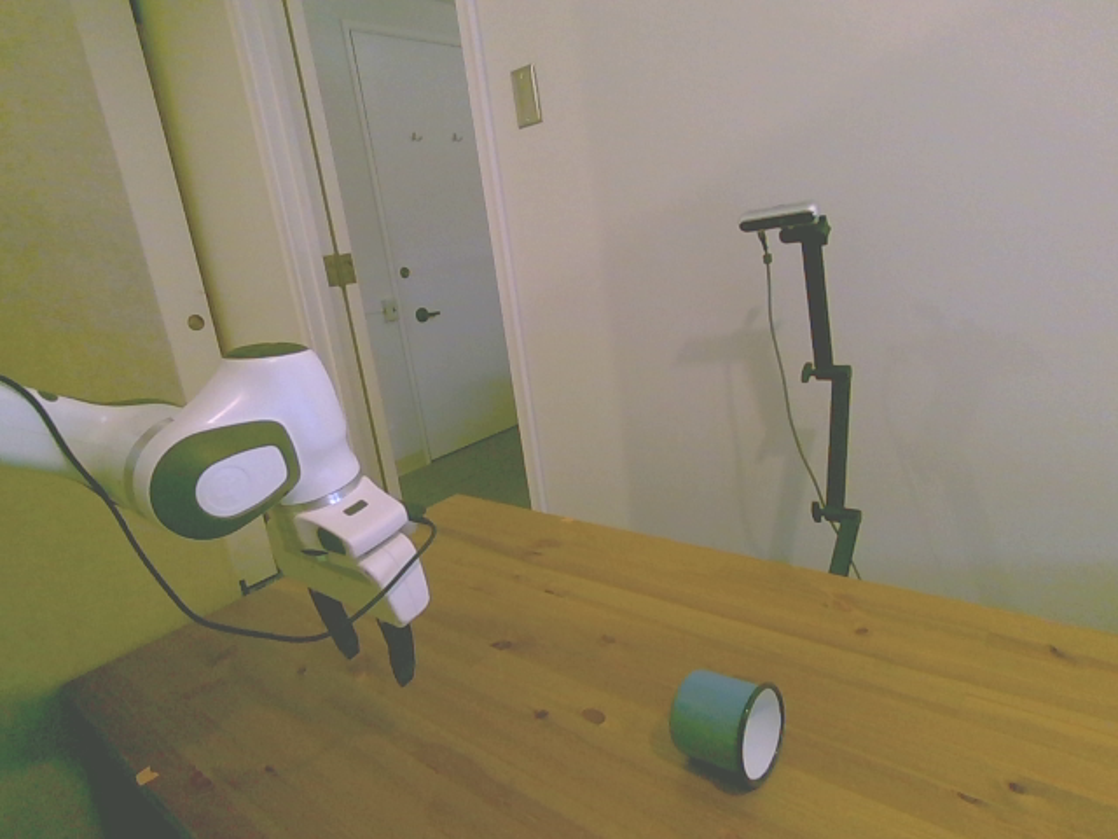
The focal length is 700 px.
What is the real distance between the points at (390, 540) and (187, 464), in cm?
17.8
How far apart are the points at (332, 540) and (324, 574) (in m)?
0.090
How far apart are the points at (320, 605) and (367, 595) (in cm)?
12.1
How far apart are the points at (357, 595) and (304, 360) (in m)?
0.222
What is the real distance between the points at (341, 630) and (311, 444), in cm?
24.6
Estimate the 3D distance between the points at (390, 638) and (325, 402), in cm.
23.3
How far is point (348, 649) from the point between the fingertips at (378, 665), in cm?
4.1
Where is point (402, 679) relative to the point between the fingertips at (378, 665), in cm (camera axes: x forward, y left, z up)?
-3.6, -3.4, -0.1
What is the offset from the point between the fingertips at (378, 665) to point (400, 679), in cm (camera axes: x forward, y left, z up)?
-3.9, -3.2, 0.0
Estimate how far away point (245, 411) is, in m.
0.547
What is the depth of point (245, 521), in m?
0.541
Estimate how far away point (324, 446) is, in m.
0.596
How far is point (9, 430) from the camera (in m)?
0.509
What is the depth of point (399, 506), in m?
0.621
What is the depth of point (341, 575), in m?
0.649
